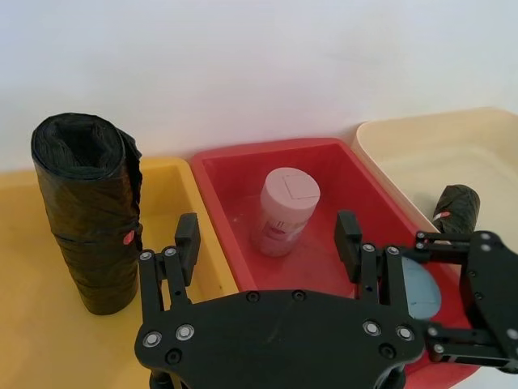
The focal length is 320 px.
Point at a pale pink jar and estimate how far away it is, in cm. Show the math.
Location: (286, 210)
Endpoints: (261, 204), (308, 220)
Apparent size = √((308 - 261)² + (220 - 204)²) = 50 px
Physical size ≈ 4.5 cm
Distance = focal length · physical size / apparent size = 320 · 4.5 / 50 = 28.8 cm
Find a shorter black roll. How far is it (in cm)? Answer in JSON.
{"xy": [456, 207], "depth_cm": 40.1}
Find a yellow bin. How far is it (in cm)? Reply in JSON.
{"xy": [32, 324], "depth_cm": 23.2}
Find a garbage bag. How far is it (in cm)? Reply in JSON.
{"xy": [90, 220], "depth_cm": 16.1}
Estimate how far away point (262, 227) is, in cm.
30.6
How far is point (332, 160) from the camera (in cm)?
39.4
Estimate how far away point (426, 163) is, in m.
0.540
